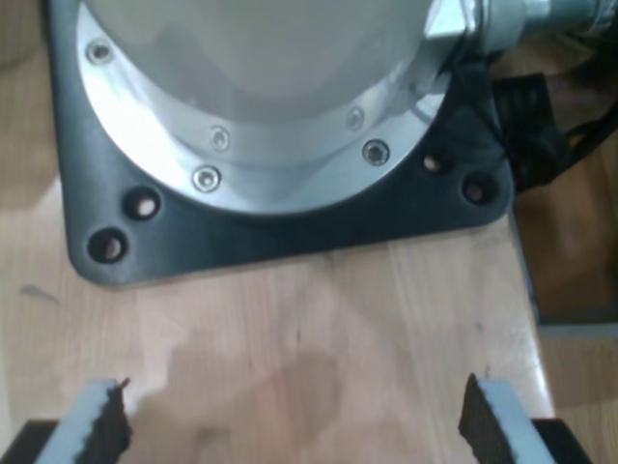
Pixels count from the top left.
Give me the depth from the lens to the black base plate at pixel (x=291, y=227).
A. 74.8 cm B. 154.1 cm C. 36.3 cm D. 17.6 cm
D.
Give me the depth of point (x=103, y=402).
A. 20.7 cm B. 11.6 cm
B.
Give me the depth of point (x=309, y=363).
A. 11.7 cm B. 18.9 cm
B.
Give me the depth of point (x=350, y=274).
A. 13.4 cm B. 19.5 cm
B.
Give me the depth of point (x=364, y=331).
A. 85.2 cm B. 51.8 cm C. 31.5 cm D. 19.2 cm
D.
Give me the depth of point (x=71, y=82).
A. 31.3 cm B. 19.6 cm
B.
